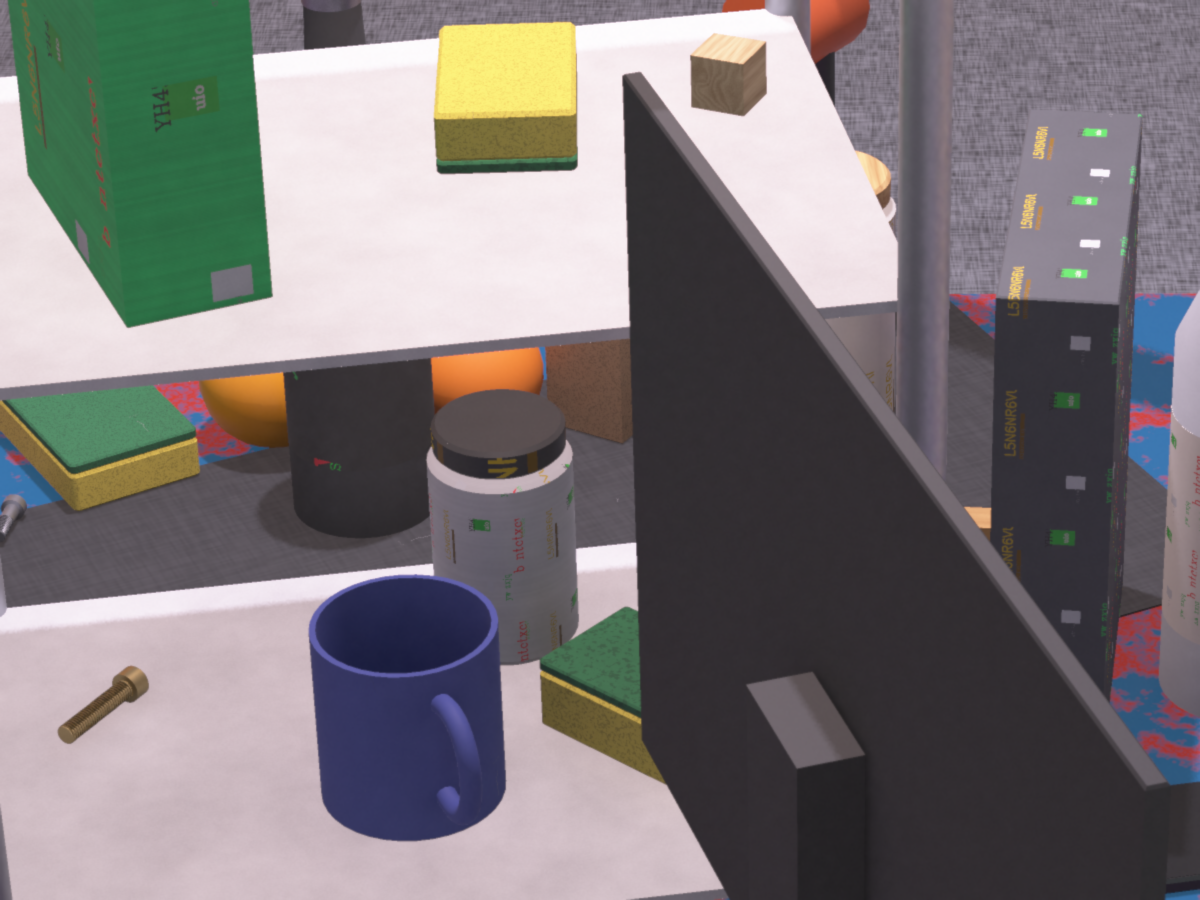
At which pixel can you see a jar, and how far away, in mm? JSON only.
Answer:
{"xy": [507, 514], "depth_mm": 1894}

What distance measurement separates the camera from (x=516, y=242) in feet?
5.582

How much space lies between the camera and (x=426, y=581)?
1848 mm

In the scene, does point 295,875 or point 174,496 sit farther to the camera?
point 174,496

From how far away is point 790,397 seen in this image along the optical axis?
1.412 meters

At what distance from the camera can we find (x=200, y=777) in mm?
1870

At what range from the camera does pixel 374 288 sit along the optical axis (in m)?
1.669

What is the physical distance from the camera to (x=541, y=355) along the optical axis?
7.297 ft

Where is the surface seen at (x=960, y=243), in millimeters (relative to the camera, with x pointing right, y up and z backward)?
(349, 200, -3886)

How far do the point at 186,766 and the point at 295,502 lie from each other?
0.776 feet

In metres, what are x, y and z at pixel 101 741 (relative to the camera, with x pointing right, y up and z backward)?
(-0.236, -0.138, -1.898)

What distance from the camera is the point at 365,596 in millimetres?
1847

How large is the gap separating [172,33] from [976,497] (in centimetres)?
63.7

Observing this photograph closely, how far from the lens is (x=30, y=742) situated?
6.232ft

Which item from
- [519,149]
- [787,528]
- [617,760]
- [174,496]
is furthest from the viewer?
[174,496]

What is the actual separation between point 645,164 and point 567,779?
1.343 feet

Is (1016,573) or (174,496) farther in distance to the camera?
(174,496)

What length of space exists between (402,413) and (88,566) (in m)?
0.179
